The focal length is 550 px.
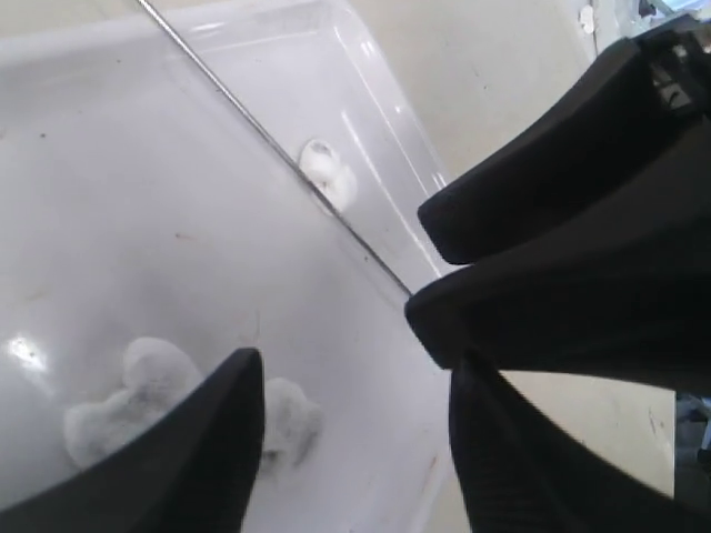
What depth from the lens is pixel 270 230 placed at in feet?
0.619

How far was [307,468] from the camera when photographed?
17.1 centimetres

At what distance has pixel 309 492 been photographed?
16.9 centimetres

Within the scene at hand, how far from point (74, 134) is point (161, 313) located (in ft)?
0.171

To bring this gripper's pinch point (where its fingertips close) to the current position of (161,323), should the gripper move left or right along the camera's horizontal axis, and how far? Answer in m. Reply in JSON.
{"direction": "left", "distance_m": 0.053}

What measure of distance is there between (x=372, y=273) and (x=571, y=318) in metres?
0.126

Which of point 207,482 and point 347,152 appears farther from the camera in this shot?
point 347,152

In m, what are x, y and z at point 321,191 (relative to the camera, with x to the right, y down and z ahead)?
(-0.013, -0.020, 0.216)

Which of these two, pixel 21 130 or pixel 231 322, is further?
pixel 231 322

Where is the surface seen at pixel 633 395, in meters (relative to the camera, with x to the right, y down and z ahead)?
(0.228, 0.126, 0.450)

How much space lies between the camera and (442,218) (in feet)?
0.564

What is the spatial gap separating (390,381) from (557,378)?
17.3cm

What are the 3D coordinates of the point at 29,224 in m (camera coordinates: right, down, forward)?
(-0.076, -0.004, 0.130)

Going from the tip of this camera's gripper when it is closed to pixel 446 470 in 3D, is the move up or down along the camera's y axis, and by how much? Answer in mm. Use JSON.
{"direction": "down", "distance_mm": 60}

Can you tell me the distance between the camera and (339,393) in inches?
7.52

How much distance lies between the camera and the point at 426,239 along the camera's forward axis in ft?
0.882

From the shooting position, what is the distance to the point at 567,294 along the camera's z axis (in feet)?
0.338

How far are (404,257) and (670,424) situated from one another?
15.99 inches

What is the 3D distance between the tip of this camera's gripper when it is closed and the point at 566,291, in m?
0.047

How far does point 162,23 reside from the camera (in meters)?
0.176

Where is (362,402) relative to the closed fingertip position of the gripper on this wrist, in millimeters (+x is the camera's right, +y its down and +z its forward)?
(1, 27, 79)

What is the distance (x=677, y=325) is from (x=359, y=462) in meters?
0.123

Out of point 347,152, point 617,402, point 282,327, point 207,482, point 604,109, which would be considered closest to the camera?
point 207,482

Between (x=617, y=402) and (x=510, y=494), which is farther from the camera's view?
(x=617, y=402)

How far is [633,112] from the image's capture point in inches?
5.90

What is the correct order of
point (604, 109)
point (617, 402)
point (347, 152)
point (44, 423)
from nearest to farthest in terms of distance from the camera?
point (44, 423)
point (604, 109)
point (347, 152)
point (617, 402)

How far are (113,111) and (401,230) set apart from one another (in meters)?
0.136
